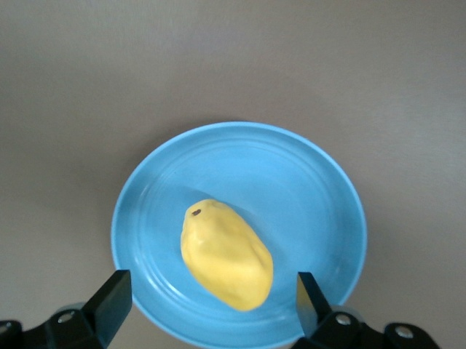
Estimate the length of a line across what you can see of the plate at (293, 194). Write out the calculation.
Real span ≈ 19.6 cm
Edge pixels: (111, 234), (365, 234)
Span in the image = 365 - 111 = 254 px
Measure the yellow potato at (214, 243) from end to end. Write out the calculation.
Real span ≈ 8.0 cm
Edge pixels: (185, 214), (266, 296)
Span in the image = √((266 - 185)² + (296 - 214)²) = 115 px
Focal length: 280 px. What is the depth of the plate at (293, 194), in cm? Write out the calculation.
Distance from the camera = focal length · real span / span in the image = 280 · 19.6 / 254 = 21.6 cm
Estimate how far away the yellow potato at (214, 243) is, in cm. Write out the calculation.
Distance from the camera = focal length · real span / span in the image = 280 · 8.0 / 115 = 19.5 cm
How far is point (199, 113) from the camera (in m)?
0.219
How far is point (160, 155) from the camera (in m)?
0.212
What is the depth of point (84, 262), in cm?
25.2
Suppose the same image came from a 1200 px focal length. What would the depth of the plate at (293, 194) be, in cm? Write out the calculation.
Distance from the camera = focal length · real span / span in the image = 1200 · 19.6 / 254 = 92.6 cm
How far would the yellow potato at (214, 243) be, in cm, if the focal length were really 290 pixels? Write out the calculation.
Distance from the camera = focal length · real span / span in the image = 290 · 8.0 / 115 = 20.2 cm
